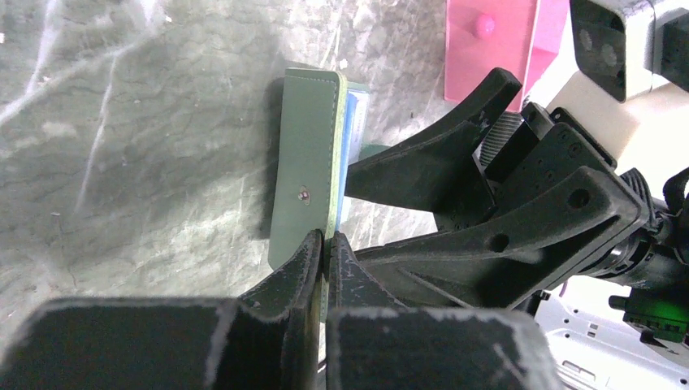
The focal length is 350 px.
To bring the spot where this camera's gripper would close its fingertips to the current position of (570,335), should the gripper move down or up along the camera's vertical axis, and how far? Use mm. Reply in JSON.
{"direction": "down", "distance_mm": 161}

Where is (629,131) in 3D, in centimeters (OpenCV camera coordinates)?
(11.9, -2.7, 14.4)

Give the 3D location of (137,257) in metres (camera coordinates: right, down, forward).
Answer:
(-0.091, 0.026, 0.154)

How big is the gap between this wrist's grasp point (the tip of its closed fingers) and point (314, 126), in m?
0.050

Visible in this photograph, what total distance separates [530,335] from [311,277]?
68mm

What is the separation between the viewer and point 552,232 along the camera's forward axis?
13.0cm

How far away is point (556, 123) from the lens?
0.577 feet

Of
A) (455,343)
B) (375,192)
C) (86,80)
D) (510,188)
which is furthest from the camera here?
(375,192)

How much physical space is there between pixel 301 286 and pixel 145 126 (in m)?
0.101

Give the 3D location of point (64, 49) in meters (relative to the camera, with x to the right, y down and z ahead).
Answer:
(-0.092, -0.048, 0.114)

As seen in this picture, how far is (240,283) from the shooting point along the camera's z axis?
0.685 ft

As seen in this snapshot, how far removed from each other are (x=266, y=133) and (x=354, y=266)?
0.377 feet

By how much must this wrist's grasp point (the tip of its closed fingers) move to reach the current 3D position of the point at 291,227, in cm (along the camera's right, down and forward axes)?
(-2.1, -0.2, 3.1)

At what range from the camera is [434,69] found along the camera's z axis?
33.1cm

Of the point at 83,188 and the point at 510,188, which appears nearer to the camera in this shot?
the point at 83,188

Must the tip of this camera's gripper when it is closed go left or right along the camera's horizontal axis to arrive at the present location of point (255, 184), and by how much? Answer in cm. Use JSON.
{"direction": "left", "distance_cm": 4.3}

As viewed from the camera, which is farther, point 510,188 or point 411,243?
point 510,188

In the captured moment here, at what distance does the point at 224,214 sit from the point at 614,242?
0.570ft

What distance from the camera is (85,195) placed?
131mm

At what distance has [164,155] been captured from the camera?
150 millimetres

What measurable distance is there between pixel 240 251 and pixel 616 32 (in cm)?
20.1

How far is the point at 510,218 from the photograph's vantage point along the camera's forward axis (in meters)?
0.144

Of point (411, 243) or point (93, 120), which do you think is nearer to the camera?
point (93, 120)

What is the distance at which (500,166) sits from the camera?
0.203 meters

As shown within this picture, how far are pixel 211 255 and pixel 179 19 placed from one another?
11.2cm

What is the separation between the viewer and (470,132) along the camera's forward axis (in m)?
0.198

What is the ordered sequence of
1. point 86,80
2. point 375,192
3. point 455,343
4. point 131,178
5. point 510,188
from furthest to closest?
point 375,192, point 510,188, point 131,178, point 86,80, point 455,343
